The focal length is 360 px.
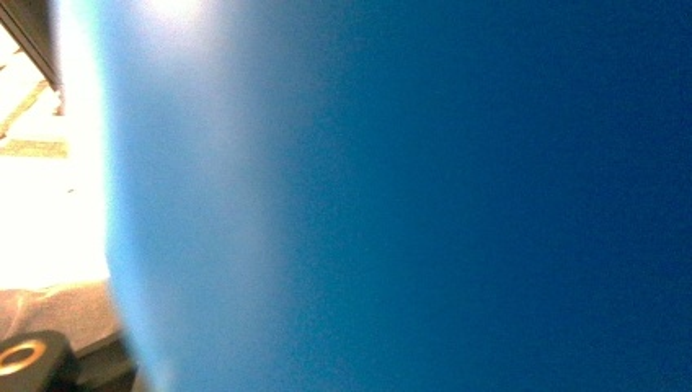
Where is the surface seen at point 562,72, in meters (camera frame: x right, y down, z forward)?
(0.023, -0.013, 0.038)

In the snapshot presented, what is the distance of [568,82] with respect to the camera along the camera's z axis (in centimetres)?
3.8

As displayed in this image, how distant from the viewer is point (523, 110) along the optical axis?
0.038m

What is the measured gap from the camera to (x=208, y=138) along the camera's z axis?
0.144ft

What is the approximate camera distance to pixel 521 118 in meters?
0.039

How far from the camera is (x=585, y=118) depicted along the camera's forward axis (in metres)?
0.038

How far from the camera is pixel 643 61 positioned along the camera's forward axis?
0.035 meters

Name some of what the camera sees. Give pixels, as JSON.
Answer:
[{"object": "blue bottle", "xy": [408, 203]}]

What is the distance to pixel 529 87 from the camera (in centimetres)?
3.8

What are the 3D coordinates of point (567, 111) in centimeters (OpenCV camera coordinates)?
(2.4, -0.9, 3.8)

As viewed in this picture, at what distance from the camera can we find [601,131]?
3.7 centimetres
